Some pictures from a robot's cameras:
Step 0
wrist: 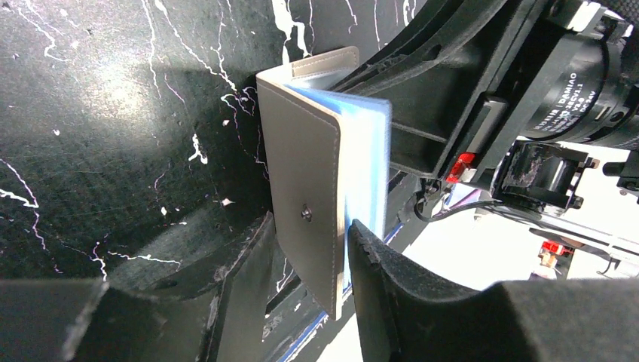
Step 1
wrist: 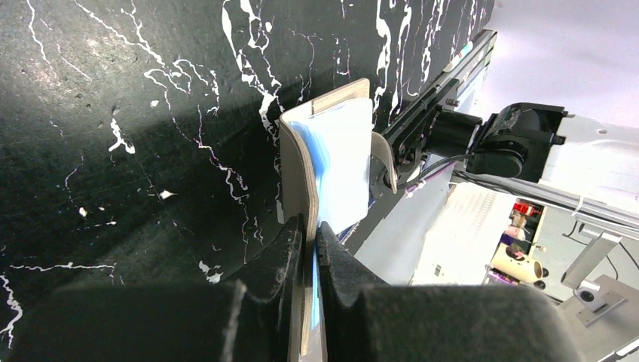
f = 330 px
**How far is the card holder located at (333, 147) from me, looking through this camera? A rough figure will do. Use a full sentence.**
The picture puts the card holder located at (333, 147) at a depth of 18 cm.

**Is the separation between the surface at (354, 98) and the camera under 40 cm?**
yes

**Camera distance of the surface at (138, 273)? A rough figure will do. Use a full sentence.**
Seen from the camera, the surface at (138, 273) lies at a depth of 16 cm.

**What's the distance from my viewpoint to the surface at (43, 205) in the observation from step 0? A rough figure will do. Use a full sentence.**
Relative to the camera, the surface at (43, 205) in the observation from step 0 sits at a depth of 11 cm.

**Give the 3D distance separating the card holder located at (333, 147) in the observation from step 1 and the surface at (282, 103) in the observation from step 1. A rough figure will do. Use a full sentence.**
In the real scene, the card holder located at (333, 147) in the observation from step 1 and the surface at (282, 103) in the observation from step 1 are separated by 4 cm, point to point.

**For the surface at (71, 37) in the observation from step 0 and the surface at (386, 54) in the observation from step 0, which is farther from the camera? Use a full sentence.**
As for the surface at (71, 37) in the observation from step 0 and the surface at (386, 54) in the observation from step 0, the farther away is the surface at (386, 54) in the observation from step 0.

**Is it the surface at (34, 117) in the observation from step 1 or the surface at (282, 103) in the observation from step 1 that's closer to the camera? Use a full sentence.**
Of the surface at (34, 117) in the observation from step 1 and the surface at (282, 103) in the observation from step 1, the lower depth value goes to the surface at (34, 117) in the observation from step 1.

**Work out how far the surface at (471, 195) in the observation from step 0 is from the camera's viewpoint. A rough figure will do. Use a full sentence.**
In camera coordinates, the surface at (471, 195) in the observation from step 0 has a depth of 55 cm.

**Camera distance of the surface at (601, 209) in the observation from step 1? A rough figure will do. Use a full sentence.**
Looking through the camera, the surface at (601, 209) in the observation from step 1 is about 63 cm away.

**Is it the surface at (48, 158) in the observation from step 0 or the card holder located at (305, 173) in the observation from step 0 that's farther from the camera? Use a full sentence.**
Between the surface at (48, 158) in the observation from step 0 and the card holder located at (305, 173) in the observation from step 0, the object deeper in the scene is the card holder located at (305, 173) in the observation from step 0.

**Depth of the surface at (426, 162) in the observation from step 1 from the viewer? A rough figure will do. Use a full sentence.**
The camera is separated from the surface at (426, 162) in the observation from step 1 by 50 cm.

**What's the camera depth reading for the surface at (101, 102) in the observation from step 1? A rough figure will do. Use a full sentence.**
The distance between the lens and the surface at (101, 102) in the observation from step 1 is 12 cm.

